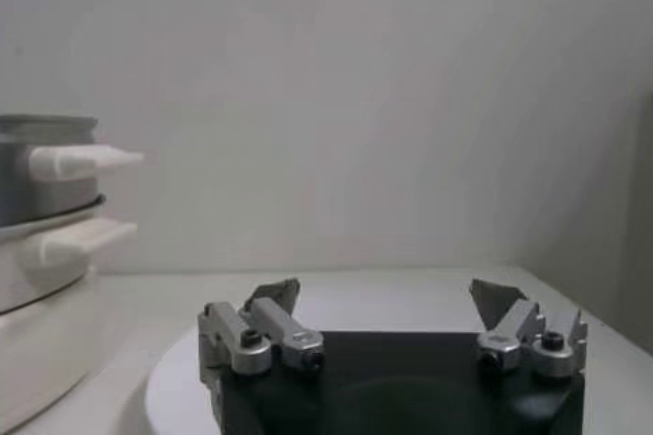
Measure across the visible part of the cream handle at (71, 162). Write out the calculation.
True size ≈ 8.7 cm
Edges: (30, 164), (142, 161)
Size in pixels = √((142 - 30)² + (164 - 161)²) = 112 px
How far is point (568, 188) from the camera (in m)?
0.724
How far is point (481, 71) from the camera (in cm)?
68.6
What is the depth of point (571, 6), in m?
0.687
